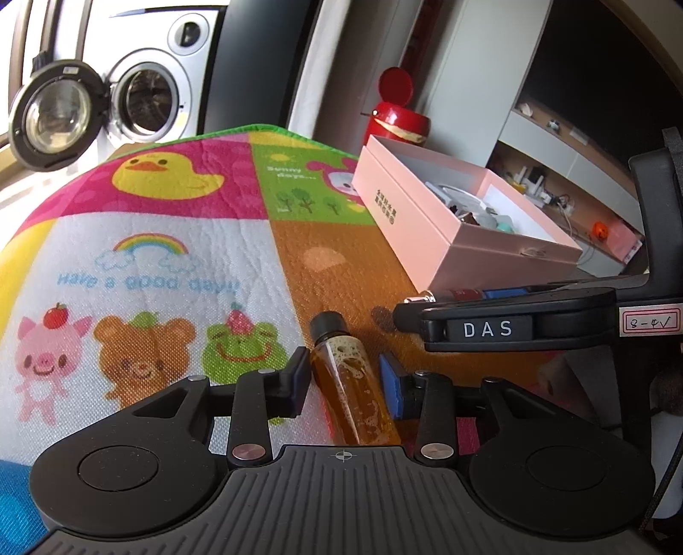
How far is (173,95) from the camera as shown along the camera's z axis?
3.288 feet

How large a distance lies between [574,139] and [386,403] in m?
2.316

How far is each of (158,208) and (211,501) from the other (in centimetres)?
25.2

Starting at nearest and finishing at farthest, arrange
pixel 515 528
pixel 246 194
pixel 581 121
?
pixel 515 528 → pixel 246 194 → pixel 581 121

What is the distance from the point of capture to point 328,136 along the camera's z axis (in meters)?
1.371

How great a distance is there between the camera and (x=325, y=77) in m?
1.003

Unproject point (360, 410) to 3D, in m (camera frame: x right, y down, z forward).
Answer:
(0.007, 0.050, 0.117)

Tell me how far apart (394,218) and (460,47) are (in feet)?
5.143

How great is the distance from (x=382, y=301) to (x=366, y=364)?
0.324ft

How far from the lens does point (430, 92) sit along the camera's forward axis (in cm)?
140.6

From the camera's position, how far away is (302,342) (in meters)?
0.179

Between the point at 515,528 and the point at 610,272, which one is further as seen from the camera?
the point at 610,272

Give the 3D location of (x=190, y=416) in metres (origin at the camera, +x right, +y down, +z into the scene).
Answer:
(-0.039, 0.034, 0.069)

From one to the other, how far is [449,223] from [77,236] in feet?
0.902

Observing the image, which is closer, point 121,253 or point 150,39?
point 121,253

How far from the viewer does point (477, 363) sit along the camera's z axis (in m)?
0.203

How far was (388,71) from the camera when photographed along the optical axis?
1160 mm

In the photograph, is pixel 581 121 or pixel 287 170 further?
pixel 581 121

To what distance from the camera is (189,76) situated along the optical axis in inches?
37.63

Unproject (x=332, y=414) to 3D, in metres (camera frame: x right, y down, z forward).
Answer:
(-0.005, 0.058, 0.134)

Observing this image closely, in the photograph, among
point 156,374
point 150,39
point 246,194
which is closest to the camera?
point 156,374

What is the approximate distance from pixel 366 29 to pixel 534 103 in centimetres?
110.0

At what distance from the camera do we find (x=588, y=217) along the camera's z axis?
2.027 metres
